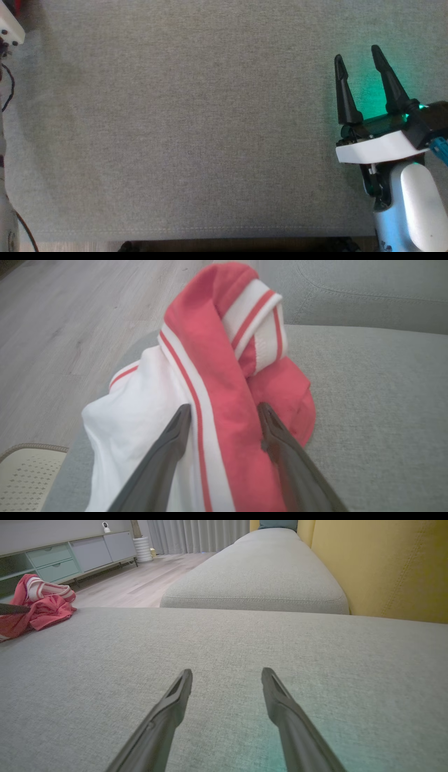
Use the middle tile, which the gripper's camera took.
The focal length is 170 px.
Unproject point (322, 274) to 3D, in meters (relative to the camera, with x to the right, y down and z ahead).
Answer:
(0.172, -0.207, 0.289)

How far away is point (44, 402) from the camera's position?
0.60 m

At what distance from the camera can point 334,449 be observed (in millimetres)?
115

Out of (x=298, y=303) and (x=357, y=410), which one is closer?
(x=357, y=410)

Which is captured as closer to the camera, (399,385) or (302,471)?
(302,471)

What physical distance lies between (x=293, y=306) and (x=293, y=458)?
340 millimetres

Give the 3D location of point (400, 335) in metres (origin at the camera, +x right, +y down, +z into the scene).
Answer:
(0.191, -0.062, 0.175)

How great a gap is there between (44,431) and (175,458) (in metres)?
0.76

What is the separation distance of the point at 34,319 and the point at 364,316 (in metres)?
1.36

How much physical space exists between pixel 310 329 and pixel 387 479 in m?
0.15

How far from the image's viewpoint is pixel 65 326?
784mm

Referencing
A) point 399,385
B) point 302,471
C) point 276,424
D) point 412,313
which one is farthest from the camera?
point 412,313

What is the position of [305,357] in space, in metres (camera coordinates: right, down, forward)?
(0.076, -0.034, 0.158)

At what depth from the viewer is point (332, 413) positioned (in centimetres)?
12.8

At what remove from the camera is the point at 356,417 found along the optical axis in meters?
0.12

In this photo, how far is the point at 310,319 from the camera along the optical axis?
0.32 metres

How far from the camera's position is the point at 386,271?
26.6 centimetres

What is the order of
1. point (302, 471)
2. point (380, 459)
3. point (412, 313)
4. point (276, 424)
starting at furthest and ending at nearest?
point (412, 313)
point (380, 459)
point (276, 424)
point (302, 471)

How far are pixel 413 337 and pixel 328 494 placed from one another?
22.5cm

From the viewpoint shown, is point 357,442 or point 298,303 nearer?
point 357,442

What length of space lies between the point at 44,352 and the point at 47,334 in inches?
4.62

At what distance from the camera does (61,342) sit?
73.5 cm

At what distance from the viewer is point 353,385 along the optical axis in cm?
13.9
